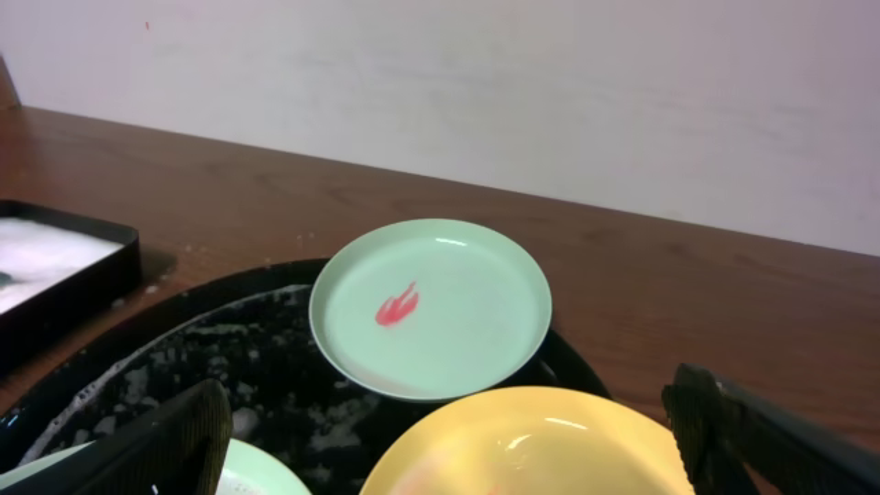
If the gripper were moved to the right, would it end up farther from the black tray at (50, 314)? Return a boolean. True
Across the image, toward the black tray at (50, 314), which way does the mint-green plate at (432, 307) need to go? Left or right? Left.
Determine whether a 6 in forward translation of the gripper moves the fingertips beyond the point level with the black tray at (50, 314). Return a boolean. False
